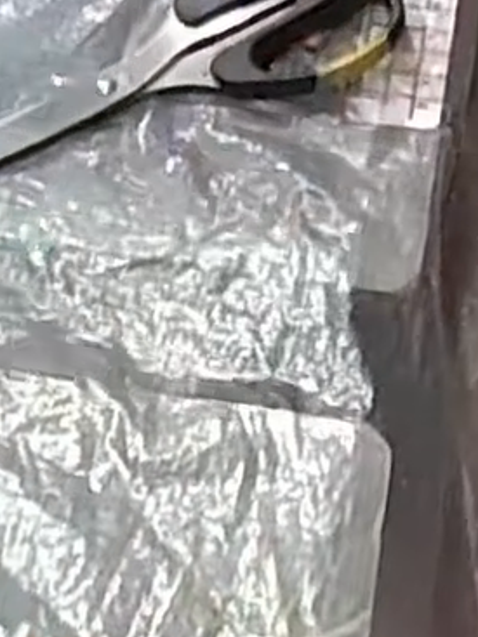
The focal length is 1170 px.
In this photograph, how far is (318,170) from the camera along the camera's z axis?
0.383 meters

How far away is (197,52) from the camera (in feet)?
1.319

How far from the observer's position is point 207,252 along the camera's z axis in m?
0.374

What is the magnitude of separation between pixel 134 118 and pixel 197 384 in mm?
99

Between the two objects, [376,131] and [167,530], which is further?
[376,131]

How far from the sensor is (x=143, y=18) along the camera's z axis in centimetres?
41.6

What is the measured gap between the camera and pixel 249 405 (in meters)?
0.352

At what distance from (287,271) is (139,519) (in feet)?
0.286

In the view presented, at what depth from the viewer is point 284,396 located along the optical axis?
352 mm

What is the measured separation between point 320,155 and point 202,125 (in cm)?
4.3

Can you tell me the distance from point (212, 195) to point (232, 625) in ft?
0.441

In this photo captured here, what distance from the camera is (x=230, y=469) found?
34.5cm

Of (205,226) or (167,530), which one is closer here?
(167,530)

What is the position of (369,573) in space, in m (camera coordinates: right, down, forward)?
(0.036, 0.070, 0.331)

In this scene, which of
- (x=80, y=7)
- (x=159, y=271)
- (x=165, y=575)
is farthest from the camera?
(x=80, y=7)

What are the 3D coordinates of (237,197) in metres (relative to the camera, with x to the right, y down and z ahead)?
(-0.001, -0.040, 0.382)

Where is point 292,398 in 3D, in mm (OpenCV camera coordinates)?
(16, 23, 351)

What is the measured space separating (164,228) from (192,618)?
0.397 ft

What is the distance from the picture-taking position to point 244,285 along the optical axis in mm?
369

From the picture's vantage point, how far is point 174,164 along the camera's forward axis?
38.8cm

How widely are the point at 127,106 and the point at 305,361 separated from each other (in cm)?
11.3

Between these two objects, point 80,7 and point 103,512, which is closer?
point 103,512

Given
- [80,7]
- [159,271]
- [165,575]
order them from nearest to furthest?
[165,575]
[159,271]
[80,7]
